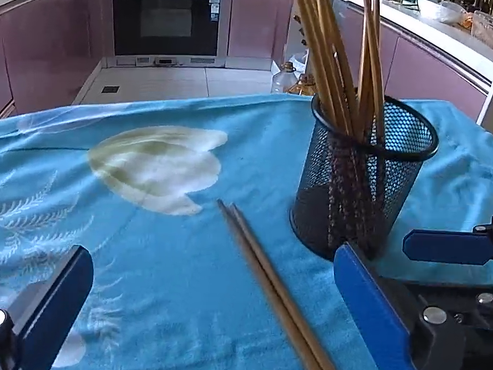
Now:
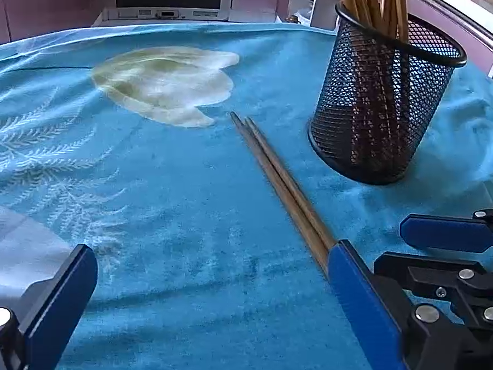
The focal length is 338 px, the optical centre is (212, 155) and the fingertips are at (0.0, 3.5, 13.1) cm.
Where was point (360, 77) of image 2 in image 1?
[336, 169]
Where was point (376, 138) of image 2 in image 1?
[350, 224]
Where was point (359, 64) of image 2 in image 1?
[334, 157]
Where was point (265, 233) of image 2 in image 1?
[245, 318]
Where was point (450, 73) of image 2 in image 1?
[420, 163]
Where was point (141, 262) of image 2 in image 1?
[137, 345]
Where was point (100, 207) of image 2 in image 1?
[100, 294]
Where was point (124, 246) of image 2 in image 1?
[122, 330]
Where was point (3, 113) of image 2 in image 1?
[8, 196]
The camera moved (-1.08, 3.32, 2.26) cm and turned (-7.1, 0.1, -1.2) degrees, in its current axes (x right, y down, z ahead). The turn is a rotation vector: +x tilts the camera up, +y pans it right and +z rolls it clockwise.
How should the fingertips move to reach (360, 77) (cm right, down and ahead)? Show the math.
In image 1: (336, 169)
Lens distortion: too large to triangulate
Estimated depth ≈ 17.9 cm
Right of the camera ≈ 8.6 cm
Down from the camera ≈ -4.5 cm
From the fingertips = (right, down, depth) - fingertips = (8.6, -4.5, 17.9) - (0.0, 3.5, 13.1) = (8.6, -8.0, 4.8) cm
Is that point where the fingertips would close? no
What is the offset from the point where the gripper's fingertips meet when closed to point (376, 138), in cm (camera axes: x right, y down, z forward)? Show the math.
In image 1: (350, 224)
Lens distortion: too large to triangulate
Estimated depth ≈ 19.2 cm
Right of the camera ≈ 10.1 cm
Down from the camera ≈ -1.1 cm
From the fingertips = (right, down, depth) - fingertips = (10.1, -1.1, 19.2) - (0.0, 3.5, 13.1) = (10.1, -4.6, 6.1) cm
Is that point where the fingertips would close? no
